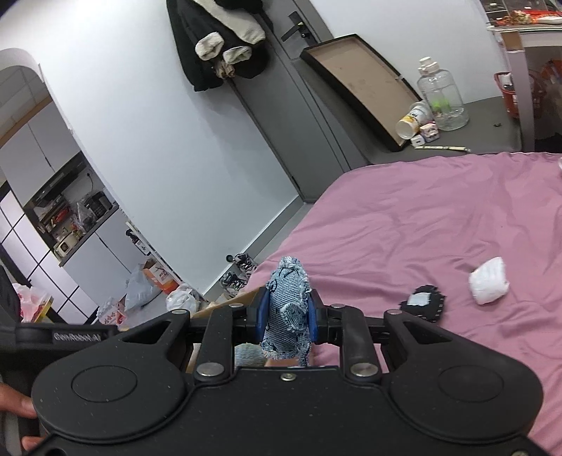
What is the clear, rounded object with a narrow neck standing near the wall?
A bottle or jar
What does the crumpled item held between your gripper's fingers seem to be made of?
Fabric
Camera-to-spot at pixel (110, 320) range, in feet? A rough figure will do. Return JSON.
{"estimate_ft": 6}
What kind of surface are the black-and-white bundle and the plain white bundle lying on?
A bed with a pink sheet
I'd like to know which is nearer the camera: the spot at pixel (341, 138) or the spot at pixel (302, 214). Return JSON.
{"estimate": "spot at pixel (341, 138)"}
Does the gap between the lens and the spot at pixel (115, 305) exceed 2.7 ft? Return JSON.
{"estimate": true}
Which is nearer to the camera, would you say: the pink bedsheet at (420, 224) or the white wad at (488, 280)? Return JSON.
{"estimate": "white wad"}
